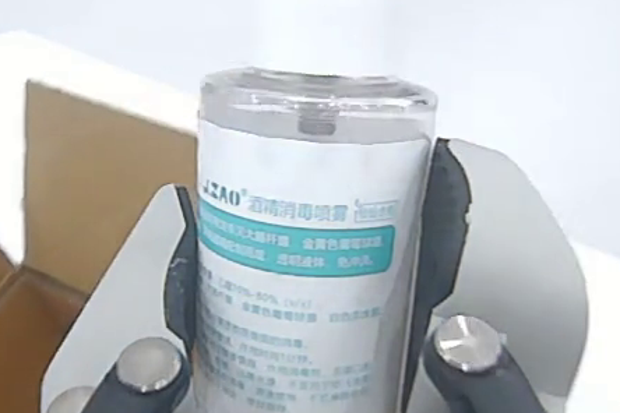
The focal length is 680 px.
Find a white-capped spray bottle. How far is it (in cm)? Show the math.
Location: (312, 143)
Edges: (199, 162), (424, 178)
Apparent size = sqrt((424 - 199)**2 + (178 - 162)**2) = 226 px
True size ~ 3.7 cm
Depth = focal length * true size / apparent size = 680 * 3.7 / 226 = 11.1 cm
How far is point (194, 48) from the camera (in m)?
1.775
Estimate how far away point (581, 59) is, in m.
1.637
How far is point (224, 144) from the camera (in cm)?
10.7
